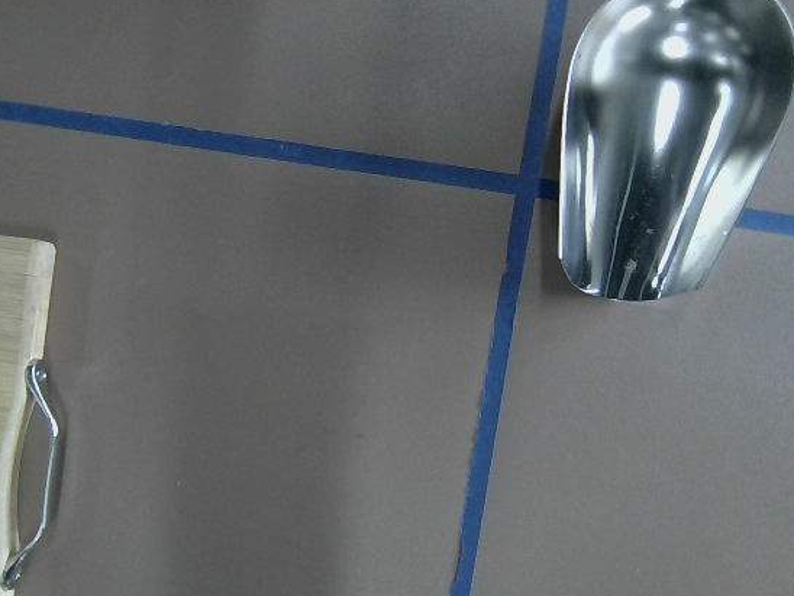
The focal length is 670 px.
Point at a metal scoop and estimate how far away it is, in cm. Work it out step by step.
Location: (683, 73)
Endpoints: (563, 110), (766, 157)
Span in pixels = √((766 − 563)² + (157 − 110)²) = 208 px
True span ≈ 9.2 cm
Distance from the camera = focal length × true span ÷ span in pixels = 670 × 9.2 ÷ 208 = 29.6 cm
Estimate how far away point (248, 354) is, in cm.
34.7
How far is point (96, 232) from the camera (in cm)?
35.1
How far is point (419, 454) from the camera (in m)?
0.341
